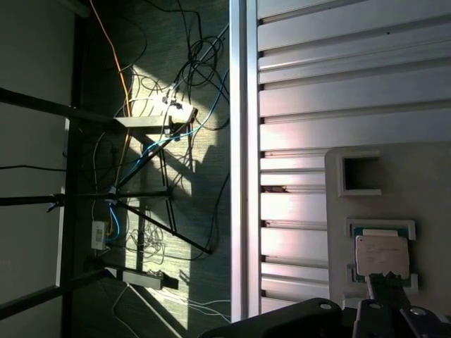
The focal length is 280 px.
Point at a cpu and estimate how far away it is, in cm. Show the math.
Location: (380, 255)
Endpoints: (355, 257), (408, 256)
Size in the image = √((408 - 355)² + (257 - 256)²) = 53 px
Actual size ≈ 5.1 cm
Depth = focal length · actual size / size in the image = 280 · 5.1 / 53 = 26.9 cm
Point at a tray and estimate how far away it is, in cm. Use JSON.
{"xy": [423, 170], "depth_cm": 29.0}
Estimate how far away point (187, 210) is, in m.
1.390
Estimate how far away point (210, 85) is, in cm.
137.4
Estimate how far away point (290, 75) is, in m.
0.363
